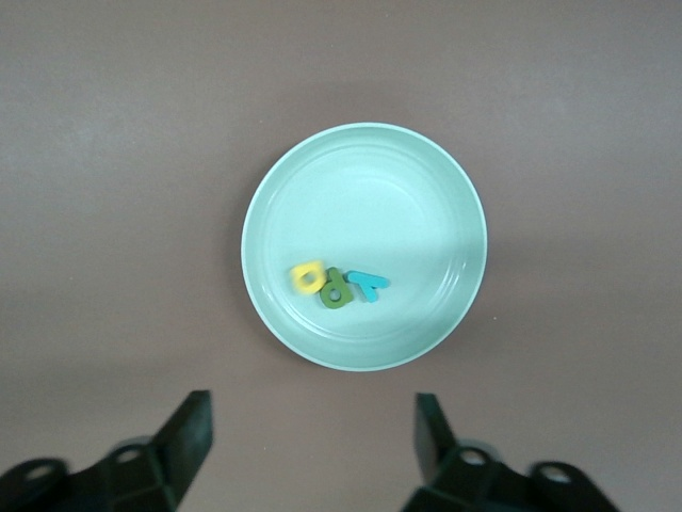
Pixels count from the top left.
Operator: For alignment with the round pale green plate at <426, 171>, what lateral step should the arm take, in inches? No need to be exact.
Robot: right 3
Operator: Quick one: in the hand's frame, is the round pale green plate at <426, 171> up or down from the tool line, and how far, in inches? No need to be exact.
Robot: up 4
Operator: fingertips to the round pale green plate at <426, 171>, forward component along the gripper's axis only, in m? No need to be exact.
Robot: 0.18
